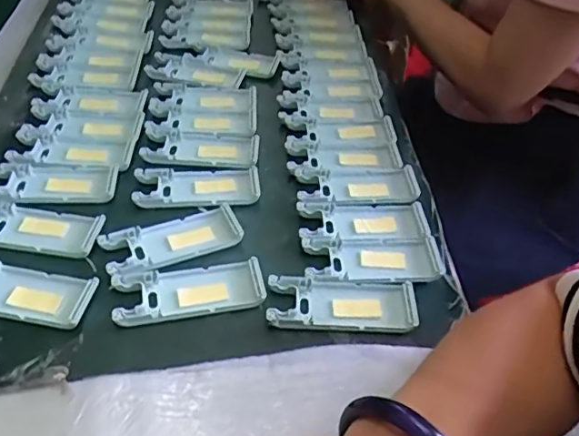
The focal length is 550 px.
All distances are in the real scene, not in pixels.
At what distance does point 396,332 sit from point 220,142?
0.804 ft

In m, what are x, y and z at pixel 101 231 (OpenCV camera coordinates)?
(-0.144, 0.010, 0.418)

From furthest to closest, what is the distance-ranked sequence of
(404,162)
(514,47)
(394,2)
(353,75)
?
(394,2), (353,75), (514,47), (404,162)

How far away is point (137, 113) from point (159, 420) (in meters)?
0.316

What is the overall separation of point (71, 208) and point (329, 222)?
210 mm

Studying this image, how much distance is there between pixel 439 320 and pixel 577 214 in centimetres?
42.2

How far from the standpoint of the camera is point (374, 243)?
0.435m

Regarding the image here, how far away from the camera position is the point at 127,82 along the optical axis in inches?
22.49

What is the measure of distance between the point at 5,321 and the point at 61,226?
0.296ft

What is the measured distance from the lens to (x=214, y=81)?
0.589 metres

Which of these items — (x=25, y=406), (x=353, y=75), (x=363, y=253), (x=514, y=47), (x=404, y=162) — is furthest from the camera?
(x=353, y=75)

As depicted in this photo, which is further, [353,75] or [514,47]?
[353,75]

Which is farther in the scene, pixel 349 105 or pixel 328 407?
pixel 349 105

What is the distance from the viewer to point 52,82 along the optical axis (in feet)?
1.827

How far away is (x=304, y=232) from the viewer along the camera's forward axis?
43.0 cm

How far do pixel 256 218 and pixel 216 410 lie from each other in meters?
0.172

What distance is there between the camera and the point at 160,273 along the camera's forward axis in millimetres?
402

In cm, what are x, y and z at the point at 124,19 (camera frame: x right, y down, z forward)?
(-20.3, -24.3, 67.1)

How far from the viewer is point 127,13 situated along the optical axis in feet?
2.239

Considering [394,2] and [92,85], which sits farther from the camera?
[394,2]

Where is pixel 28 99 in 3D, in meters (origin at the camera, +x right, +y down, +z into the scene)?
(-0.257, -0.117, 0.539)

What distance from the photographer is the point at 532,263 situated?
0.698 m

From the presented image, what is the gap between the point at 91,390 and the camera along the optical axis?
32.1 cm
